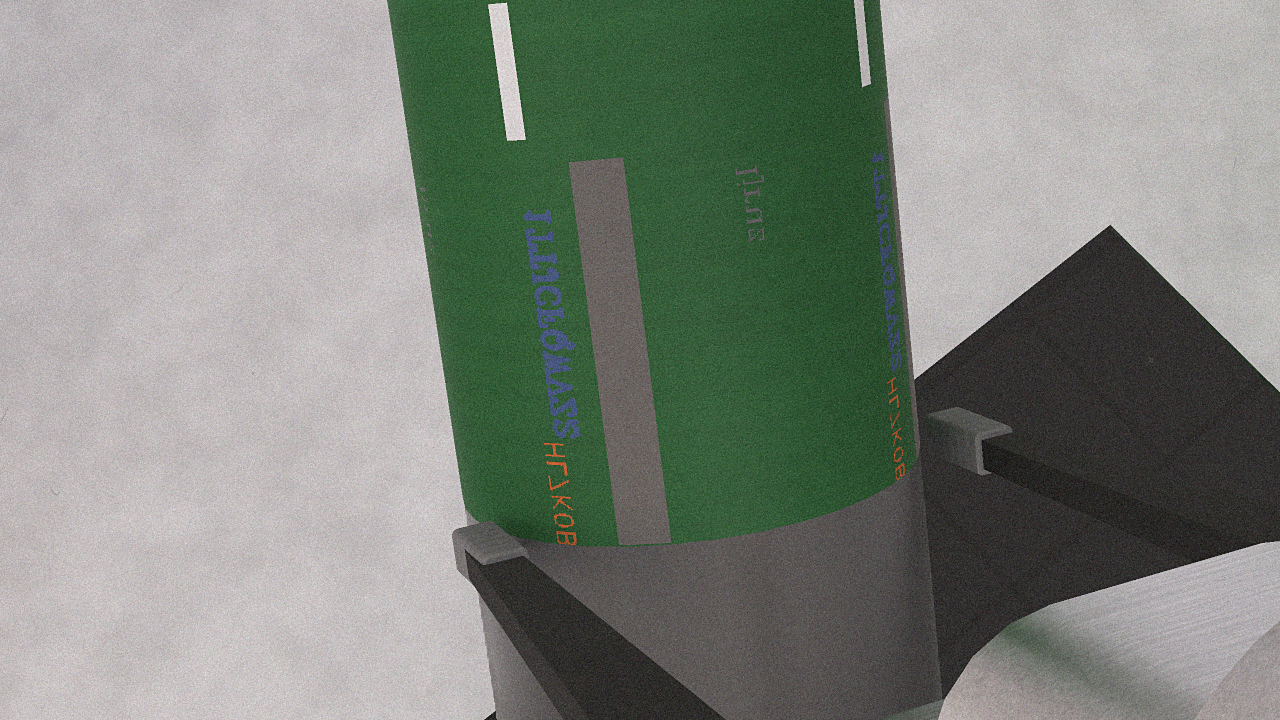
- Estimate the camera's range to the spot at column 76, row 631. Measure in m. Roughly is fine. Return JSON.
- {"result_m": 1.2}
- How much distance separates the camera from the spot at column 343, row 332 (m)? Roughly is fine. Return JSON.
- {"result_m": 1.3}
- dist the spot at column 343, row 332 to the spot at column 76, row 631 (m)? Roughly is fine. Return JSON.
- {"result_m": 0.3}
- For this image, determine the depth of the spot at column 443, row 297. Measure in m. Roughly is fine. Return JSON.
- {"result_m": 0.3}
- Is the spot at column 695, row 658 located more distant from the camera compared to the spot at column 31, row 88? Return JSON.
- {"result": false}
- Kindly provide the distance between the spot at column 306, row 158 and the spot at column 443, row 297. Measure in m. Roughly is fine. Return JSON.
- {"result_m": 1.1}
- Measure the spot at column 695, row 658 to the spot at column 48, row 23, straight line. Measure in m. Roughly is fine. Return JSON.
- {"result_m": 1.2}
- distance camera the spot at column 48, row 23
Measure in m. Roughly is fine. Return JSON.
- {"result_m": 1.4}
